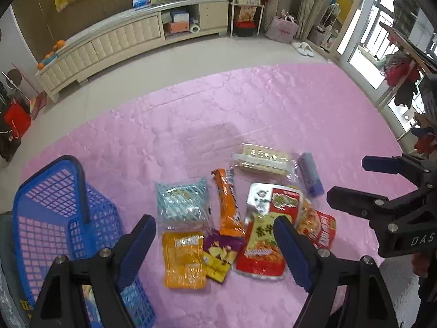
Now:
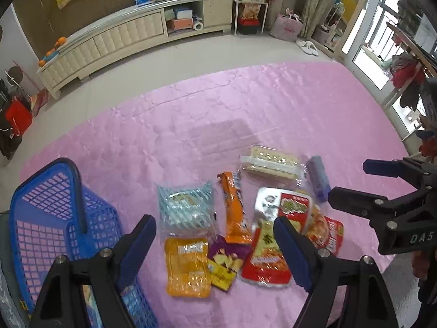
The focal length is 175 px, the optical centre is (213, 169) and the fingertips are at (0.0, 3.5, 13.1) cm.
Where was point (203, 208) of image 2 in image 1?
[198, 203]
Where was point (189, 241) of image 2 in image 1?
[185, 234]
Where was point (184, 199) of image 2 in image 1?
[180, 194]
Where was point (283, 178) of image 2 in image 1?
[275, 174]
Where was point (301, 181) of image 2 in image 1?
[292, 176]
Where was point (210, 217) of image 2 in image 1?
[205, 211]
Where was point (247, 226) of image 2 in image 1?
[240, 219]
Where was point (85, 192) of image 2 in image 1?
[88, 189]
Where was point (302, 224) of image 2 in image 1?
[293, 217]
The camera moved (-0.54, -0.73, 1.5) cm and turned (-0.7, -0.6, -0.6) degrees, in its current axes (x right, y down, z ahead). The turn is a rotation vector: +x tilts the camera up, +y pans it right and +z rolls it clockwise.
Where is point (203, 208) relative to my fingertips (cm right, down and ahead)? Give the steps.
Match in image 1: (198, 203)
Lens distortion: small
Without the rotation = (198, 203) rotated by (0.7, 0.6, 0.6) degrees = (200, 201)
Parallax in y = 201 - 208 = -7 px, too small to triangulate
Estimated depth ≈ 21.2 cm
Right of the camera ≈ -1.2 cm
Down from the camera ≈ 4.9 cm
Offset = (right, down, depth) - fingertips = (-1.2, 4.9, 21.2) - (0.0, 3.5, 13.1) = (-1.2, 1.4, 8.1) cm
If I closed now, would that point be between the fingertips? no
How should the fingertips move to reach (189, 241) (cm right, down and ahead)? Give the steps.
Match in image 1: (185, 234)
Lens distortion: small
Without the rotation = (185, 234) rotated by (0.7, 0.6, 0.6) degrees = (186, 231)
Parallax in y = 231 - 241 = -10 px
Pixels from centre = 231 - 169 = 62 px
Depth = (focal length × move down - pixels from centre × move ahead) / parallax = (175 × (-0.73) - 62 × 1.5) / (-10) = (-127.75 - 93) / (-10) = -220.75 / (-10) = 22.1 cm
Right of the camera ≈ -3.3 cm
Down from the camera ≈ 9.8 cm
Offset = (right, down, depth) - fingertips = (-3.3, 9.8, 22.1) - (0.0, 3.5, 13.1) = (-3.3, 6.3, 9.0) cm
If I closed now, would that point be between the fingertips? no
